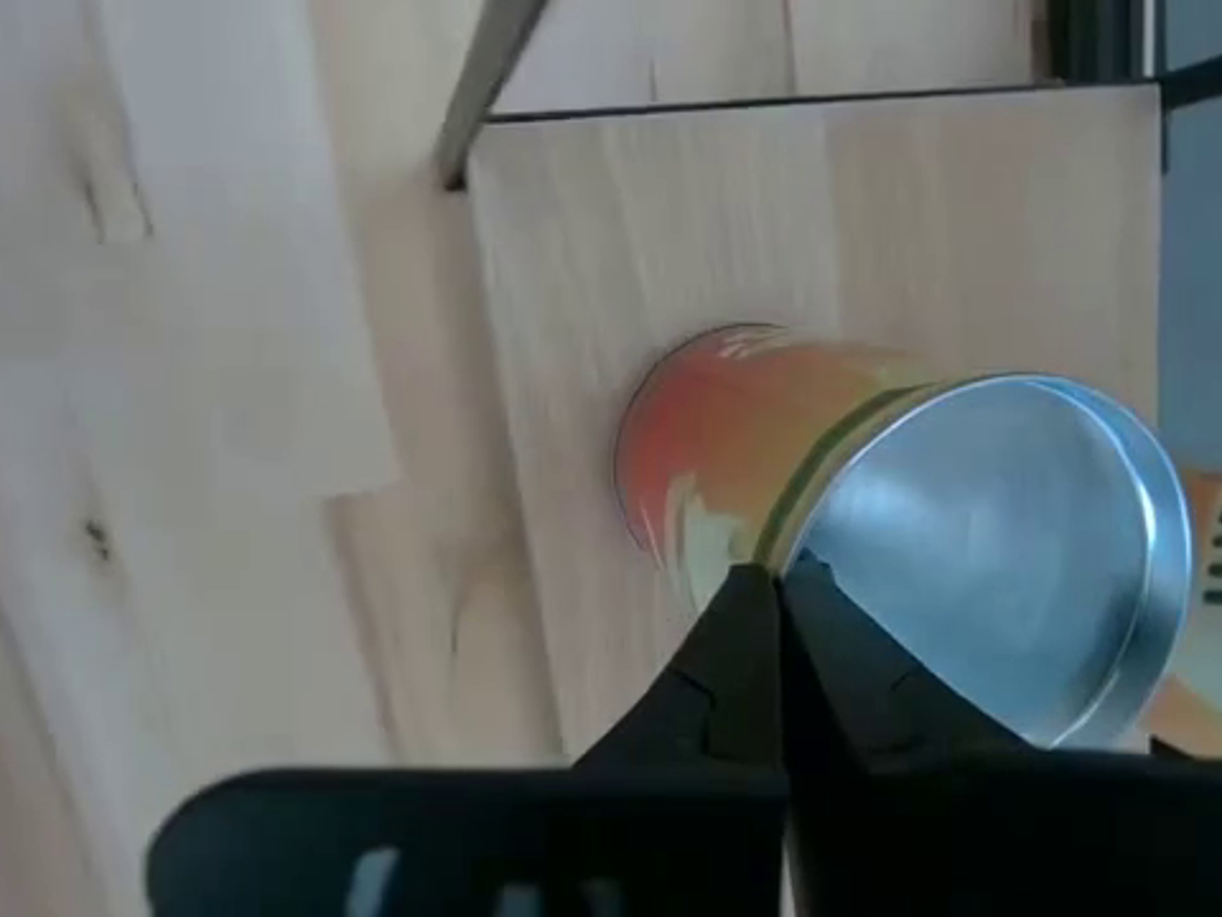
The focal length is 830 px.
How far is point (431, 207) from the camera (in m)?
0.206
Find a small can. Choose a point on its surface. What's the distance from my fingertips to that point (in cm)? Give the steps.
Where the fingertips would meet: pixel (759, 608), depth ≈ 10.9 cm
Small can: pixel (981, 492), depth ≈ 13.0 cm
Forward = object depth − fingertip depth = 13.0 − 10.9 = 2.1 cm
Right of the fingertips ≈ 3.7 cm
Down from the fingertips ≈ -1.5 cm
Distance = √(forward² + right² + down²) = √(2.1² + 3.7² + (-1.5)²) = 4.5 cm
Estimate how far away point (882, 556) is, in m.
0.130
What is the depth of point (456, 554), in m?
0.223
